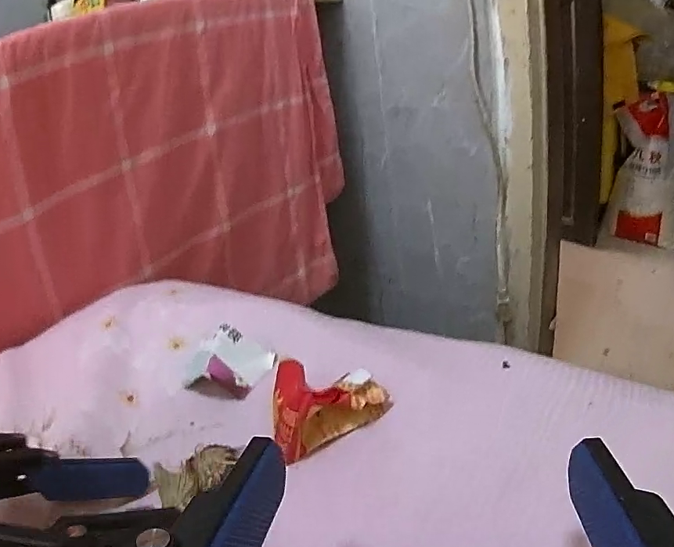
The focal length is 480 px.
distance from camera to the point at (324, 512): 17cm.
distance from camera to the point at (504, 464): 17cm.
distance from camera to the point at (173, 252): 47cm.
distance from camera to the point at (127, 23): 36cm.
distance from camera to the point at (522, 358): 23cm.
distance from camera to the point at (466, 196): 62cm.
